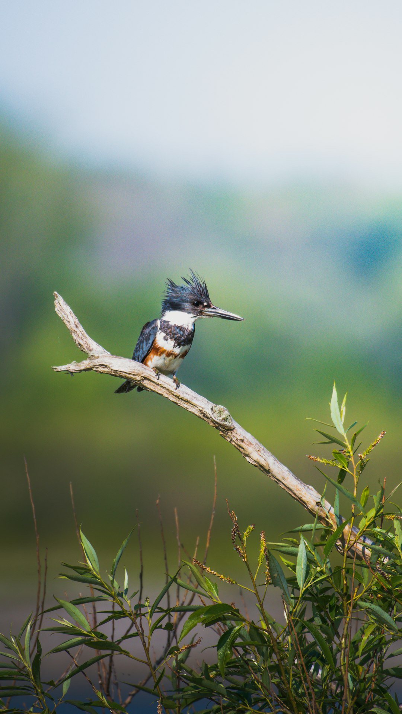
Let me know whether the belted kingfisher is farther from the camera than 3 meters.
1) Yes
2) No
2)
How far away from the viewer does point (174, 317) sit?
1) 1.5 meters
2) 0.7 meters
1)
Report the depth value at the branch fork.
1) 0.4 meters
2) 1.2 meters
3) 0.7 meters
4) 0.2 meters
2)
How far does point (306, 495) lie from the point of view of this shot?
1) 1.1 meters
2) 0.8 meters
1)
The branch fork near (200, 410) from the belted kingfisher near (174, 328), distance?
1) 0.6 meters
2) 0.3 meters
2)
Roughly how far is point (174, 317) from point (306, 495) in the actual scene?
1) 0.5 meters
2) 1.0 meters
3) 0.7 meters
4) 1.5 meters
1)
